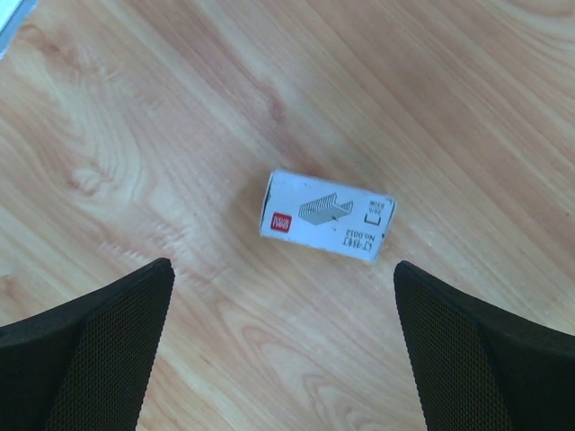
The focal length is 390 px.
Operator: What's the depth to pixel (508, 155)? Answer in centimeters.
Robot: 17.8
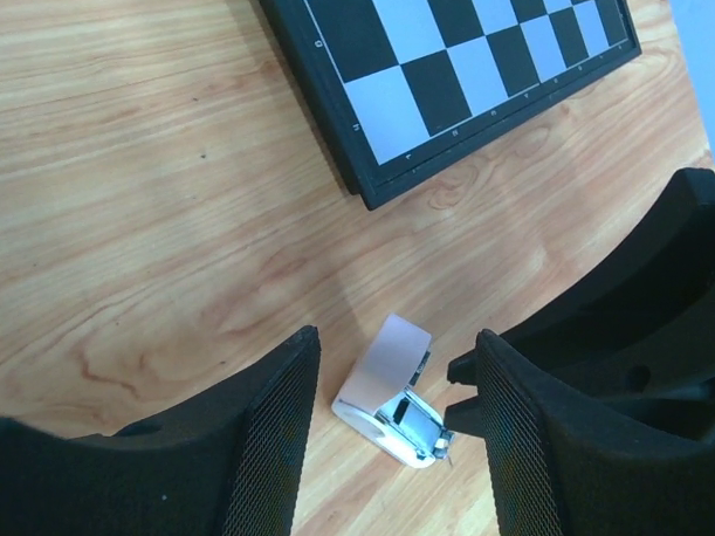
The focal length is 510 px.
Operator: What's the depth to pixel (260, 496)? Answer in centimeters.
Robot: 9.1
